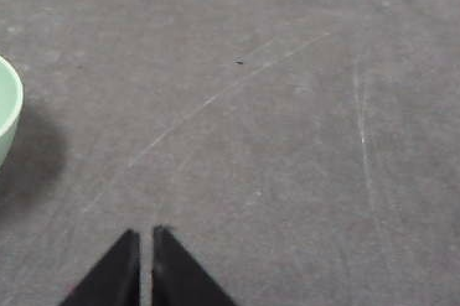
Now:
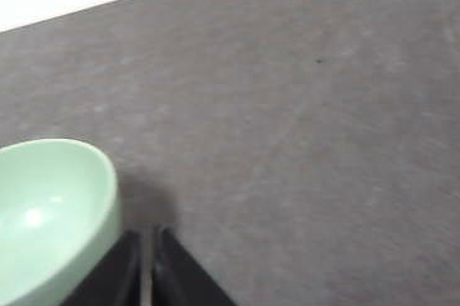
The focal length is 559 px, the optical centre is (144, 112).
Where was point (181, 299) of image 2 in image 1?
on the gripper
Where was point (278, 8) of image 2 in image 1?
[215, 0]
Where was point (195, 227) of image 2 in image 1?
[79, 174]
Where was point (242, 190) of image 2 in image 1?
[135, 154]
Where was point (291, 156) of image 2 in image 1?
[190, 139]
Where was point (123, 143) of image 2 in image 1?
[29, 72]
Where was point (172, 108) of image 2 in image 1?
[89, 56]
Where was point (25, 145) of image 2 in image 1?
out of view
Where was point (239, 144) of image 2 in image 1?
[145, 112]
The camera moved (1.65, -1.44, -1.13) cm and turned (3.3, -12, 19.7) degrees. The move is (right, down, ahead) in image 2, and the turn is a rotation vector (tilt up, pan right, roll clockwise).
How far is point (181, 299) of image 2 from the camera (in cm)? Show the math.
Match in image 1: it moves with the camera, so can't triangulate
Estimated depth: about 9.1 cm
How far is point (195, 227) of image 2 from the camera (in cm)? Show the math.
Match in image 1: (79, 174)
Lens distortion: small
Without the rotation = (79, 174) rotated by (-3.3, 12, -19.7) degrees = (225, 205)
Parallax in x = 225 - 195 = 30 px
Pixels from centre = 225 - 144 = 81 px
Depth = (focal length * move right - pixels from centre * move ahead) / parallax = (559 * 1.65 - 81 * (-1.13)) / 30 = (922.35 - (-91.53)) / 30 = 1013.88 / 30 = 33.8 cm
